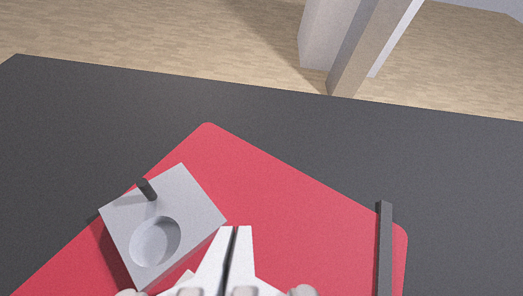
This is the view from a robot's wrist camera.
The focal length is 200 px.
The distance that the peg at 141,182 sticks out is 3.2 centimetres.
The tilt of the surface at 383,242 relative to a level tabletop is 2°.
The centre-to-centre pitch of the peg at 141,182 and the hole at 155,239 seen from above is 4.2 centimetres.
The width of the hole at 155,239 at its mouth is 4.3 centimetres.
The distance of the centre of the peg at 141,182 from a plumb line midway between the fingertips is 10.6 centimetres.
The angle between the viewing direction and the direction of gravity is 37°.
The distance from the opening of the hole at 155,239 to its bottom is 1.7 centimetres.
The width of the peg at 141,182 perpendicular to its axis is 0.9 centimetres.
